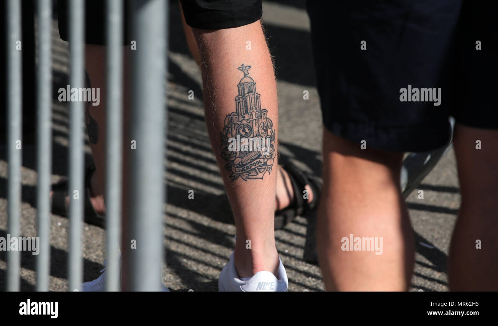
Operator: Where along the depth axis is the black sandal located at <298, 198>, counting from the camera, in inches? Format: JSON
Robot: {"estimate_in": 62.2}
